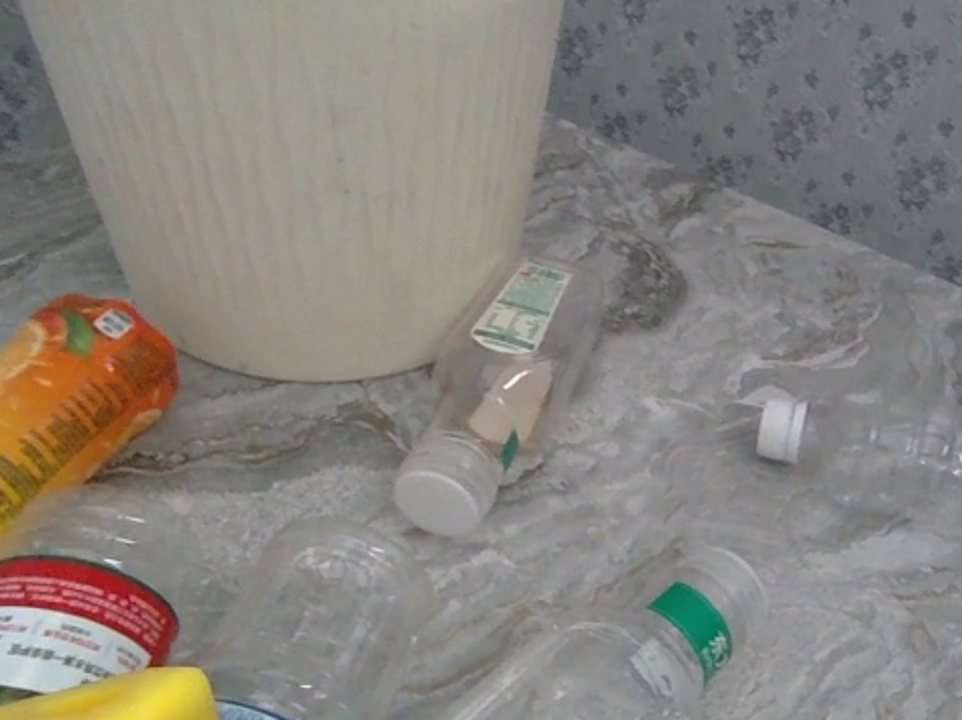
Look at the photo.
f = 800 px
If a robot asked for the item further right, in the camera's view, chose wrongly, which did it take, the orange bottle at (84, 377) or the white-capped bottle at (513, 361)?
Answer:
the orange bottle
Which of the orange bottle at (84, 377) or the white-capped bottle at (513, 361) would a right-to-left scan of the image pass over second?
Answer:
the orange bottle
